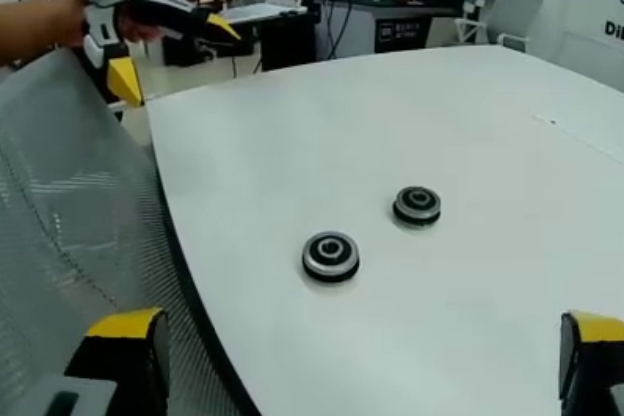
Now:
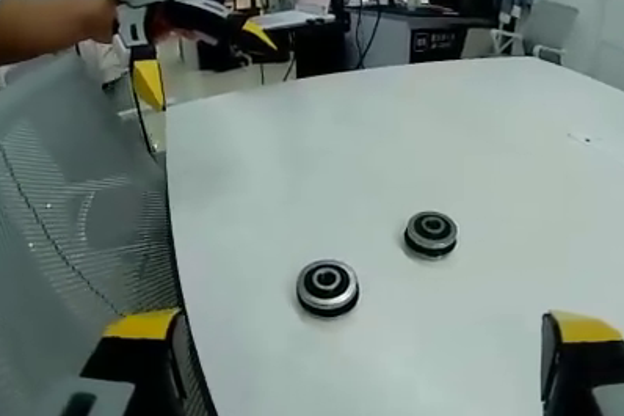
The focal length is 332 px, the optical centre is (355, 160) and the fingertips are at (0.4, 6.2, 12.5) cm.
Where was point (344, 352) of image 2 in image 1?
[350, 314]
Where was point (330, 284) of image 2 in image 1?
[333, 253]
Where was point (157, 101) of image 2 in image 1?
[135, 96]
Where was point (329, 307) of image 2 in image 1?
[334, 273]
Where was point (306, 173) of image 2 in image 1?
[294, 156]
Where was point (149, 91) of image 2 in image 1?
[126, 88]
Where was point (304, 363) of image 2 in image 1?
[313, 329]
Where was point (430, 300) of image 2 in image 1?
[421, 264]
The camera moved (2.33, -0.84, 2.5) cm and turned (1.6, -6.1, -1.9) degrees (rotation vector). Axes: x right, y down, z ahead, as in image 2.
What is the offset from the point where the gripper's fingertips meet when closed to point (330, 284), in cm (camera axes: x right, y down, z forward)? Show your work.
In image 1: (333, 253)
Lens distortion: small
Without the rotation = (333, 253) rotated by (-1.6, 6.1, 1.9) degrees = (365, 263)
Disparity in x = 365 - 330 = 35 px
Pixels from centre = 365 - 355 = 10 px
Depth = (focal length · move right - pixels from centre · move ahead) / disparity = (332 · 2.33 - 10 · 2.5) / 35 = (773.56 - 25) / 35 = 748.56 / 35 = 21.4 cm
Right of the camera ≈ -1.7 cm
Down from the camera ≈ 8.4 cm
From the fingertips = (right, down, depth) - fingertips = (-1.7, 8.4, 21.4) - (0.4, 6.2, 12.5) = (-2.1, 2.2, 8.9) cm
Would the fingertips close on that exact spot? no
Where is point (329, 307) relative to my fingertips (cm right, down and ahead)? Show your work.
In image 1: (334, 273)
Lens distortion: small
Without the rotation = (334, 273) rotated by (-1.6, 6.1, 1.9) degrees = (365, 283)
Disparity in x = 365 - 329 = 36 px
Pixels from centre = 365 - 355 = 10 px
Depth = (focal length · move right - pixels from centre · move ahead) / disparity = (332 · 2.33 - 10 · 2.5) / 36 = (773.56 - 25) / 36 = 748.56 / 36 = 20.8 cm
Right of the camera ≈ -1.7 cm
Down from the camera ≈ 9.9 cm
From the fingertips = (right, down, depth) - fingertips = (-1.7, 9.9, 20.8) - (0.4, 6.2, 12.5) = (-2.1, 3.7, 8.3) cm
Would the fingertips close on that exact spot? no
